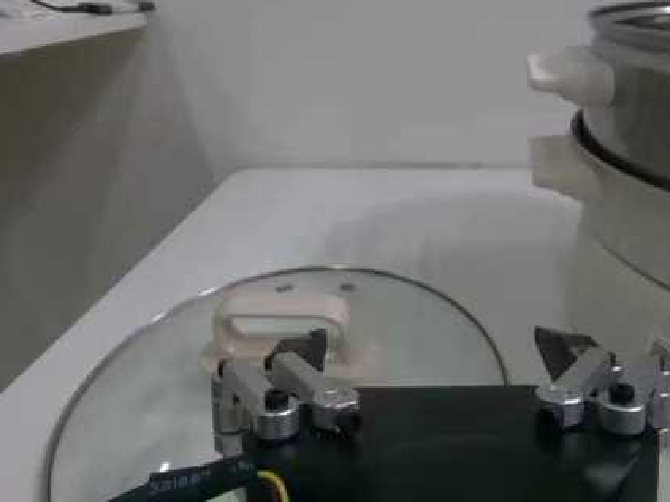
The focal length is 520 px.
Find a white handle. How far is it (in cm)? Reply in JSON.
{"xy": [567, 73], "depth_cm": 29.6}
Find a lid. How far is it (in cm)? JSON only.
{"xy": [409, 339], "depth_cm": 38.5}
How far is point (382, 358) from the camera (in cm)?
36.9
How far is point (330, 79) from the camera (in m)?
0.67
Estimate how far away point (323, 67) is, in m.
0.66
